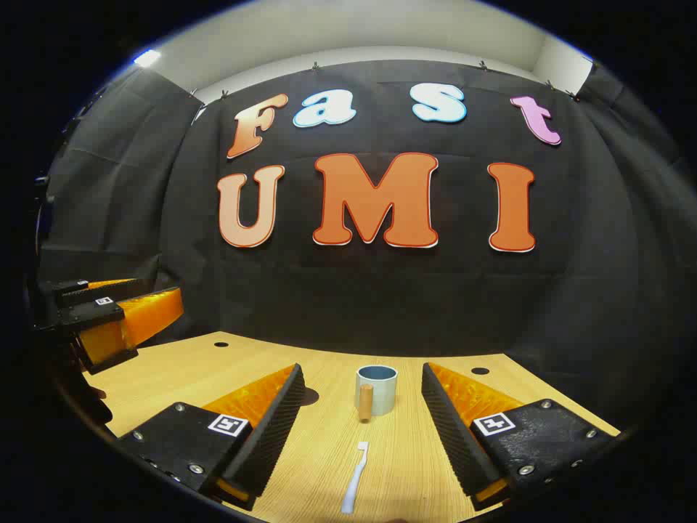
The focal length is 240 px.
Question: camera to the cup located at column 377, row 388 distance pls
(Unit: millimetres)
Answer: 316 mm

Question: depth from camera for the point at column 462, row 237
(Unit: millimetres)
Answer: 559 mm

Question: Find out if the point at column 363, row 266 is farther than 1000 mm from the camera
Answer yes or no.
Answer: no

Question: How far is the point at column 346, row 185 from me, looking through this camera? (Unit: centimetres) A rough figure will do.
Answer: 60 cm

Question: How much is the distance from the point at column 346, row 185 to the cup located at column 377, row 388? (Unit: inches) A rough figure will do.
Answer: 21 in

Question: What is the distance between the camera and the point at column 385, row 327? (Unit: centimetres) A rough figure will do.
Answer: 63 cm

